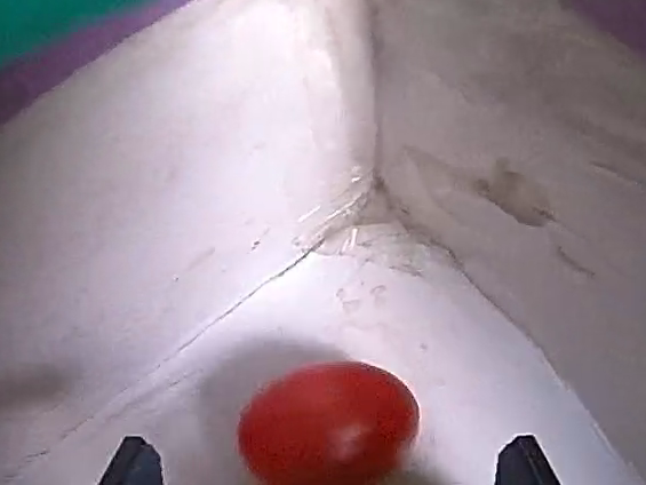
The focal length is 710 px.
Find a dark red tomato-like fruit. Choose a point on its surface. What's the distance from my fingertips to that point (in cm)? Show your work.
Where the fingertips would meet: pixel (333, 475), depth ≈ 12.9 cm
Dark red tomato-like fruit: pixel (334, 426), depth ≈ 16.0 cm
Forward = object depth - fingertip depth = 16.0 - 12.9 = 3.1 cm
Right of the fingertips ≈ 0.1 cm
Down from the fingertips ≈ -0.3 cm
Straight-line distance = √(forward² + right² + down²) = √(3.1² + 0.1² + (-0.3)²) = 3.1 cm
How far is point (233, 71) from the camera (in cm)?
12.4
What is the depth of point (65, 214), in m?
0.124
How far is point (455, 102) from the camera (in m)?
0.134
